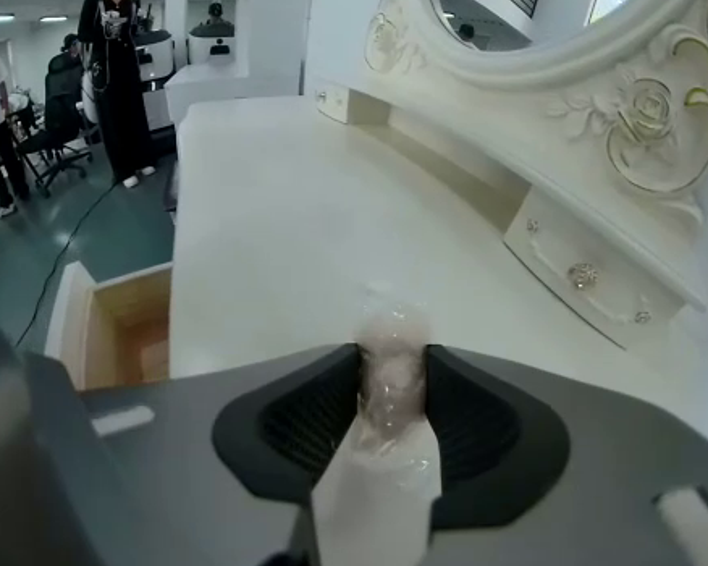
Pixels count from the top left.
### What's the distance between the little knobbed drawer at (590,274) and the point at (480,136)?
18.5 centimeters

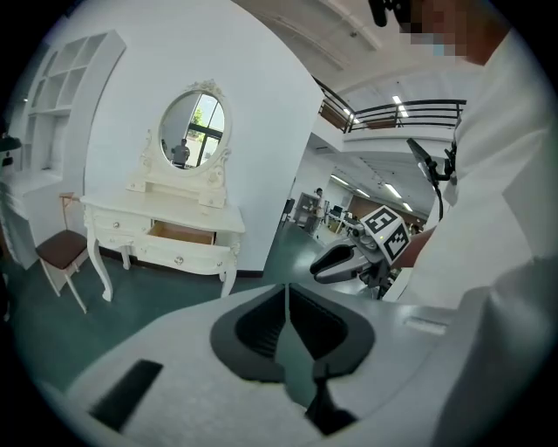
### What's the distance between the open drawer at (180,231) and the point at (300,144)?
114.1 centimeters

